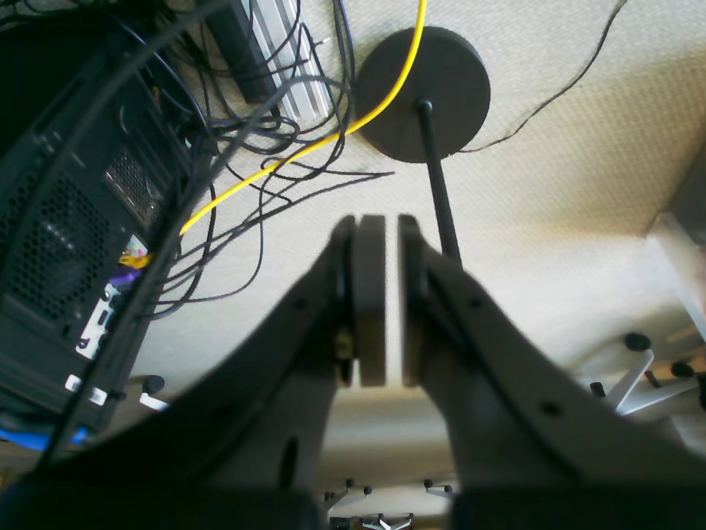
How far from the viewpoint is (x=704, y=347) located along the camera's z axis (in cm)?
137.3

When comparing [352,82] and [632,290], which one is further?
[632,290]

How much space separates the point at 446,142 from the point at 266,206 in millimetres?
383

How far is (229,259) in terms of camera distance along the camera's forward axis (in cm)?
100.4

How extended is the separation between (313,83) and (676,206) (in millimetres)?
787

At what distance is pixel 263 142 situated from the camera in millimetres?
726

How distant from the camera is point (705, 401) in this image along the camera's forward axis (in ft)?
4.946

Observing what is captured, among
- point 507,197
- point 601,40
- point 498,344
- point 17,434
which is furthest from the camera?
point 507,197

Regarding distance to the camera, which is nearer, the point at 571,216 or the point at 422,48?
the point at 422,48

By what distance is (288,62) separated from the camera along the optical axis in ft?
1.865

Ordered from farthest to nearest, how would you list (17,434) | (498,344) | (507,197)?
(507,197), (17,434), (498,344)

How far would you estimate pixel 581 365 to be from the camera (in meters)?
1.518

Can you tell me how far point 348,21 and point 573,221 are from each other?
0.642 metres

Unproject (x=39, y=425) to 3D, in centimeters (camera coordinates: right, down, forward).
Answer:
(-28.1, 14.5, 38.5)

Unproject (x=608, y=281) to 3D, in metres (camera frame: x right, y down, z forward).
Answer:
(0.715, 0.046, 1.064)

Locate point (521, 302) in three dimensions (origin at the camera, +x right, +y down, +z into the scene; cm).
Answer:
(50.5, 11.3, 116.5)

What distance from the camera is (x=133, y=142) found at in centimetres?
51.6

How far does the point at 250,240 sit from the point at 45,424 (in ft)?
1.950

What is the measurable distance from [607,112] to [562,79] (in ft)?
0.382

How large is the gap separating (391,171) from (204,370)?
1.137 metres

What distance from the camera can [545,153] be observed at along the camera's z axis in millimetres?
740

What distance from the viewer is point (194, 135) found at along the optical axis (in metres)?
0.642
